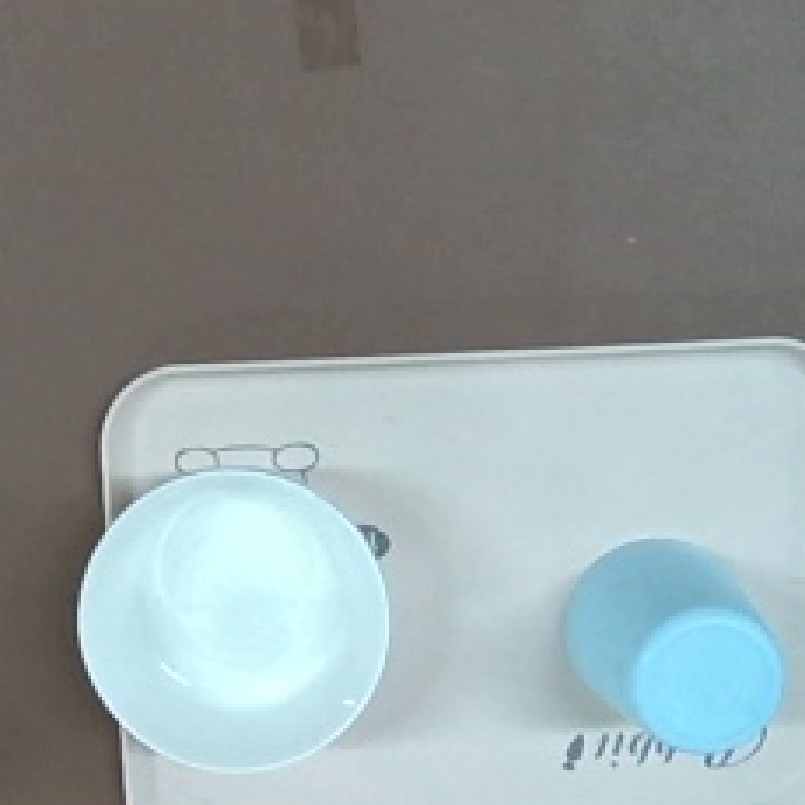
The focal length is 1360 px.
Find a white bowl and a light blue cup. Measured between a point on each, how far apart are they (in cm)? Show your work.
White bowl: pixel (236, 596), depth: about 55.6 cm
Light blue cup: pixel (670, 642), depth: about 46.7 cm
Offset across the image: about 15.0 cm
Depth offset = 55.6 - 46.7 = 8.9 cm
Distance = sqrt(offset across the image^2 + depth offset^2) = sqrt(15.0^2 + 8.9^2) = 17.4 cm
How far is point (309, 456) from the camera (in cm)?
56.1
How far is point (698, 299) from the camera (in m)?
0.545
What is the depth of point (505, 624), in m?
0.572
